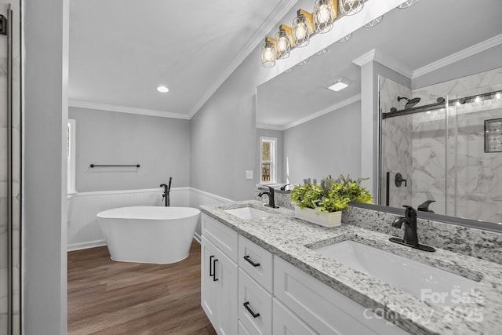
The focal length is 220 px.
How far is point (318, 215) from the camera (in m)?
1.175
